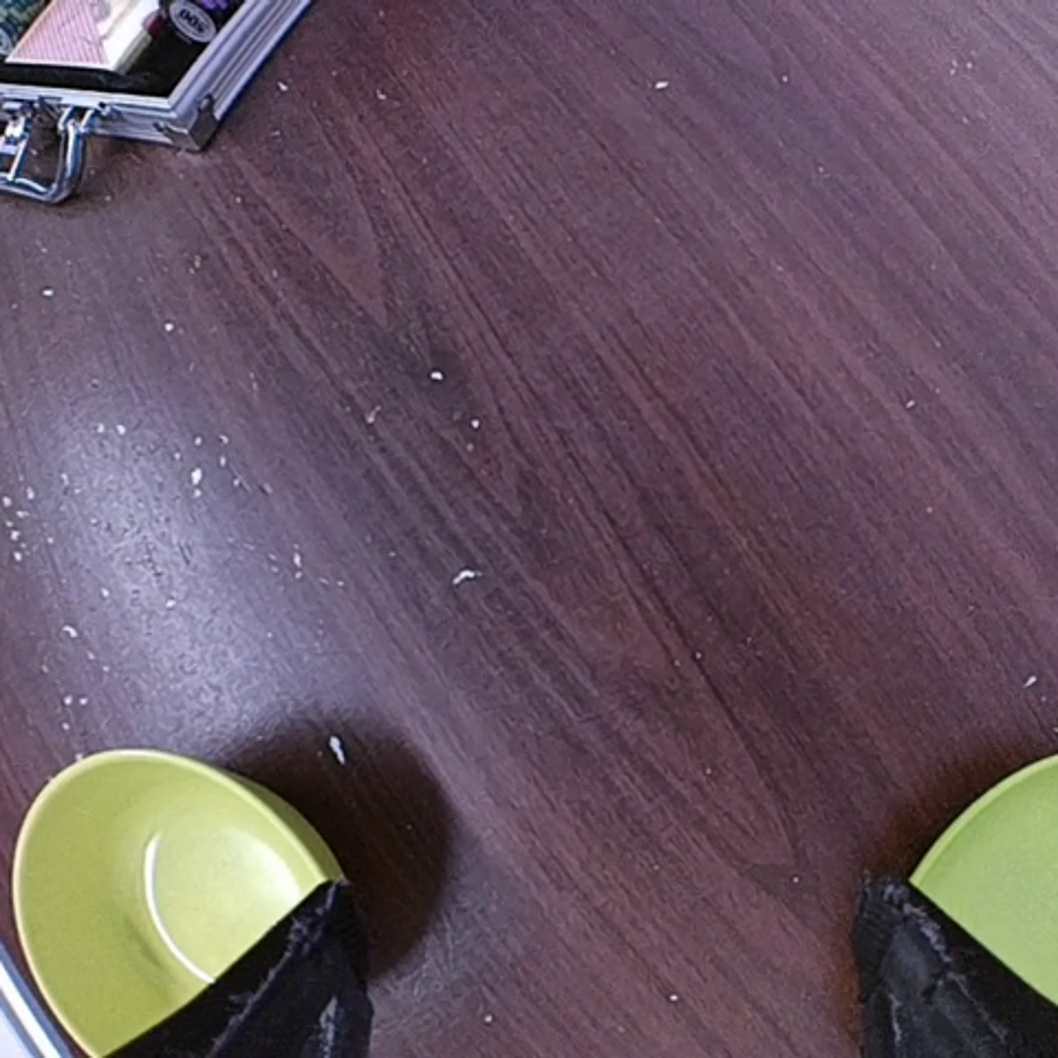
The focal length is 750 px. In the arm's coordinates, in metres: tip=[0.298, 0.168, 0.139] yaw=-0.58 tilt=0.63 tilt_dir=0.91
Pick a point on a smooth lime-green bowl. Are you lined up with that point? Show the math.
Smooth lime-green bowl: pixel (157, 865)
Going straight down, the gripper lands at: (588, 793)
Error right in the picture ≈ -0.143 m
Error up in the picture ≈ -0.032 m
Picture right, in the arm's axes = (cos(yaw), sin(yaw)) = (cos(-0.58), sin(-0.58)) = (0.836, -0.548)
Picture up, in the arm's axes = (-sin(yaw), cos(yaw)) = (0.548, 0.836)
Move = error right * picture right + error up * picture up = -0.143 * (0.836, -0.548) + (-0.032) * (0.548, 0.836) = (-0.137, 0.052) m
Goal = tip + move = (0.298, 0.168) + (-0.137, 0.052) = (0.161, 0.220) m
Length of the move = sqrt((-0.137)^2 + 0.052^2) = 0.147 m
Lined up (within 0.02 m)? 0.147 >= 0.02, so no
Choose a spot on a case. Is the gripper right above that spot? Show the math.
Case: pixel (45, 111)
Going straight down, the gripper lands at: (588, 793)
Error right in the picture ≈ -0.242 m
Error up in the picture ≈ 0.268 m
Picture right, in the arm's axes = (cos(yaw), sin(yaw)) = (cos(-0.58), sin(-0.58)) = (0.836, -0.548)
Picture up, in the arm's axes = (-sin(yaw), cos(yaw)) = (0.548, 0.836)
Move = error right * picture right + error up * picture up = -0.242 * (0.836, -0.548) + 0.268 * (0.548, 0.836) = (-0.055, 0.357) m
Goal = tip + move = (0.298, 0.168) + (-0.055, 0.357) = (0.243, 0.525) m
Length of the move = sqrt((-0.055)^2 + 0.357^2) = 0.361 m
Lined up (within 0.02 m)? 0.361 >= 0.02, so no
